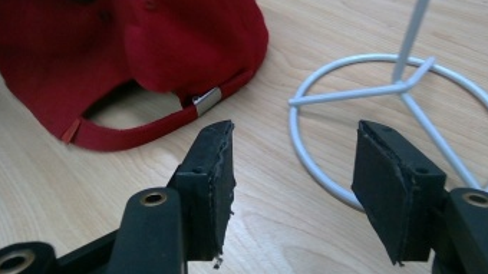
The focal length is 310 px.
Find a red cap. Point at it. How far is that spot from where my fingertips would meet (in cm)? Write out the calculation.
Where the fingertips would meet: at (292, 148), depth ≈ 11.2 cm
Red cap: at (168, 32), depth ≈ 17.9 cm
Forward = object depth - fingertip depth = 17.9 - 11.2 = 6.7 cm
Right of the fingertips ≈ -6.6 cm
Down from the fingertips ≈ -6.2 cm
Distance = √(forward² + right² + down²) = √(6.7² + (-6.6)² + (-6.2)²) = 11.3 cm
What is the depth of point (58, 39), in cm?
20.4
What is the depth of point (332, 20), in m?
0.28
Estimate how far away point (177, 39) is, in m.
0.18
